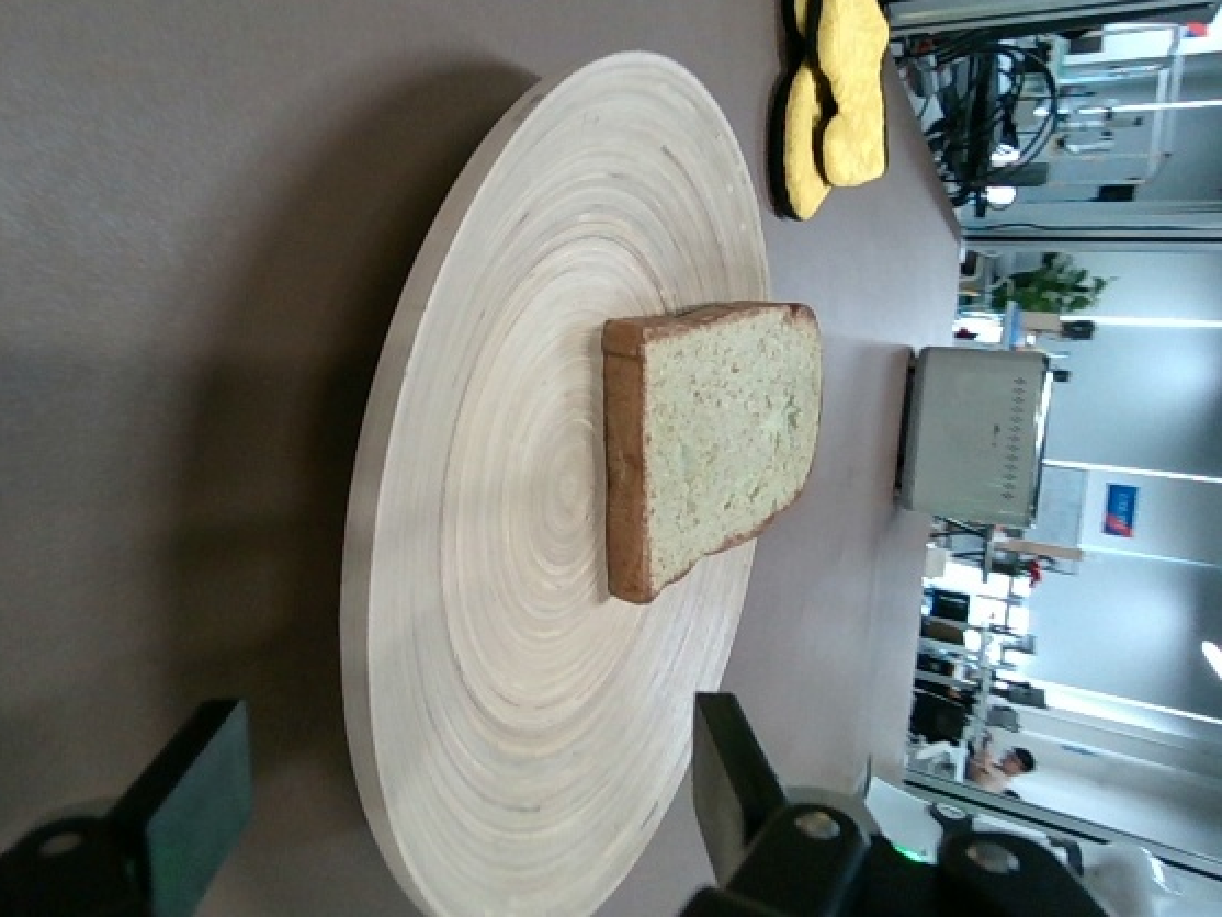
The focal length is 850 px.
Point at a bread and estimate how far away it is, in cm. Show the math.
Pixel: (718, 442)
Edge pixels: (711, 306), (716, 554)
Size in pixels = √((716 - 711)² + (554 - 306)²) = 248 px
True size ≈ 11.0 cm
Depth = focal length × true size / size in pixels = 850 × 11.0 / 248 = 37.7 cm
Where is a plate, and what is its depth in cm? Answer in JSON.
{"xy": [521, 589], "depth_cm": 29.6}
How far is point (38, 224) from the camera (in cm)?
15.1
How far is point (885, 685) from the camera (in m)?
1.349
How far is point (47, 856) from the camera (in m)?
0.104
